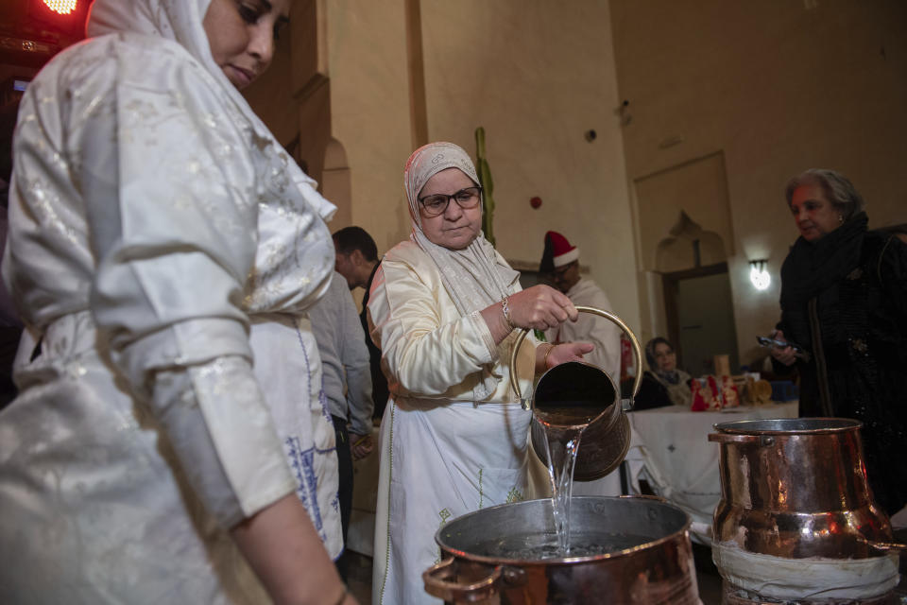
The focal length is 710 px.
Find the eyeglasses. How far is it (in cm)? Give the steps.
Pixel: (444, 199)
Endpoints: (422, 206), (481, 194)
Apparent span = √((481 - 422)² + (206 - 194)²) = 60 px
Actual span ≈ 14.2 cm
Depth = focal length × actual span / apparent span = 710 × 14.2 / 60 = 168.0 cm
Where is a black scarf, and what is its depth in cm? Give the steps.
Pixel: (821, 263)
Endpoints: (781, 300), (868, 219)
Apparent span = √((868 - 781)² + (300 - 219)²) = 119 px
Actual span ≈ 39.3 cm
Depth = focal length × actual span / apparent span = 710 × 39.3 / 119 = 234.5 cm
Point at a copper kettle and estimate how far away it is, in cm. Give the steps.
Pixel: (591, 391)
Endpoints: (576, 308), (605, 475)
Apparent span = √((605 - 576)² + (475 - 308)²) = 169 px
Actual span ≈ 33.1 cm
Depth = focal length × actual span / apparent span = 710 × 33.1 / 169 = 139.1 cm
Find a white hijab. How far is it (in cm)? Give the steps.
Pixel: (466, 263)
Endpoints: (426, 146), (494, 389)
Apparent span = √((494 - 426)² + (389 - 146)²) = 252 px
Actual span ≈ 60.3 cm
Depth = focal length × actual span / apparent span = 710 × 60.3 / 252 = 169.9 cm
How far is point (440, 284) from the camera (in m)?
1.635
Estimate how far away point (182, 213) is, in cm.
78.0
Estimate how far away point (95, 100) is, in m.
0.811
